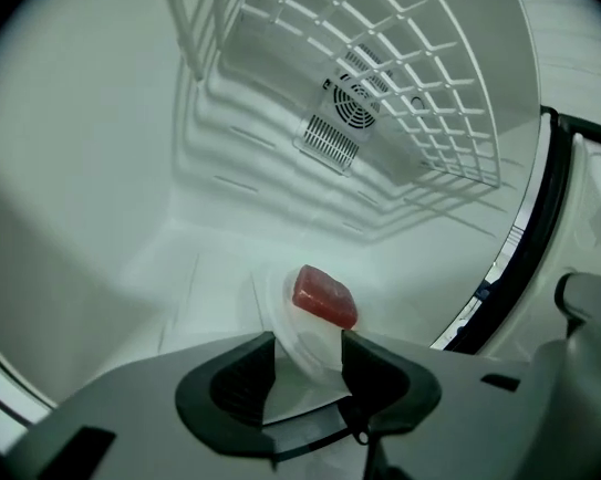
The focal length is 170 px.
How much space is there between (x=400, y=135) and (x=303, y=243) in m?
0.235

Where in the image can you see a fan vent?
(344, 115)

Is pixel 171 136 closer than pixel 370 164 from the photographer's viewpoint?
Yes

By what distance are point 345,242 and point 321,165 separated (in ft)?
0.491

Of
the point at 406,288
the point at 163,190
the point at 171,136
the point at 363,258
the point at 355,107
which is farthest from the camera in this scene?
the point at 363,258

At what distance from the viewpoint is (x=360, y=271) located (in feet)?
1.016

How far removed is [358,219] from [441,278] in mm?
172

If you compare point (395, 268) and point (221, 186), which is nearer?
point (221, 186)

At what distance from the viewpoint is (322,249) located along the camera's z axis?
292mm

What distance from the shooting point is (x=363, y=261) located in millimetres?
332

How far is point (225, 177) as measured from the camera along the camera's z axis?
0.616ft

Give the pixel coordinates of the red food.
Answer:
(323,296)

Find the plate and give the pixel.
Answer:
(298, 335)

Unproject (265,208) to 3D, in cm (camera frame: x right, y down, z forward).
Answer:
(-4.8, -4.3, 22.5)

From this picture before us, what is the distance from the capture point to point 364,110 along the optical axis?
0.191m

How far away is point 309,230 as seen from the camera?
0.876ft

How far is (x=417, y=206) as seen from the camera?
0.258 metres

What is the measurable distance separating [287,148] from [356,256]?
23.9cm

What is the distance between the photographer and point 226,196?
0.198m

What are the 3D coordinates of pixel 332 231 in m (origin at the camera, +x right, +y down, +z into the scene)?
(0.055, -0.015, 0.286)
